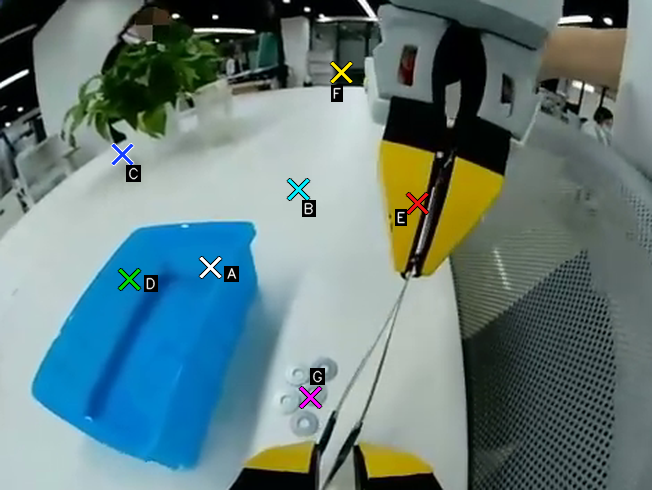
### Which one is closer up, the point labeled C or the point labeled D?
The nearer one is the point labeled D.

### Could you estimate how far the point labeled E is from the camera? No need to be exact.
Roughly 10 cm.

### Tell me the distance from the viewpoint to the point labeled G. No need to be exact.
That's 15 cm.

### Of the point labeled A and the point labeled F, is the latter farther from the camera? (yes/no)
yes

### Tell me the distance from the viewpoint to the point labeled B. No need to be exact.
It's 37 cm away.

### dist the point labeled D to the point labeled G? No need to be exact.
It comes to 18 cm.

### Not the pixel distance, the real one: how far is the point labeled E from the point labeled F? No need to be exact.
About 590 cm.

